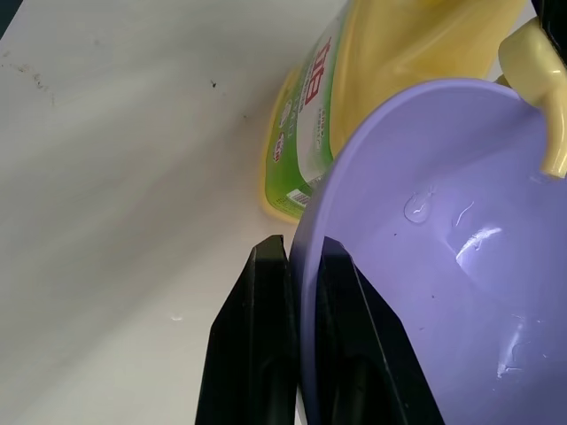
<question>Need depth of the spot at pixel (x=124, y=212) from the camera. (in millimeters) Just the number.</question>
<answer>279</answer>
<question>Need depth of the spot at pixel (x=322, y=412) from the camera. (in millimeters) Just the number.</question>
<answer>64</answer>
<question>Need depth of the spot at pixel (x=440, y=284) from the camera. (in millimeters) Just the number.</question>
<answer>138</answer>
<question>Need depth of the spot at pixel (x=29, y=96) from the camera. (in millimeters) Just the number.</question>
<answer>274</answer>
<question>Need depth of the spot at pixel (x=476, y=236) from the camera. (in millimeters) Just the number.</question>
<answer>140</answer>
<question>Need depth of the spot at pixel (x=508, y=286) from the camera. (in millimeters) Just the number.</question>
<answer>140</answer>
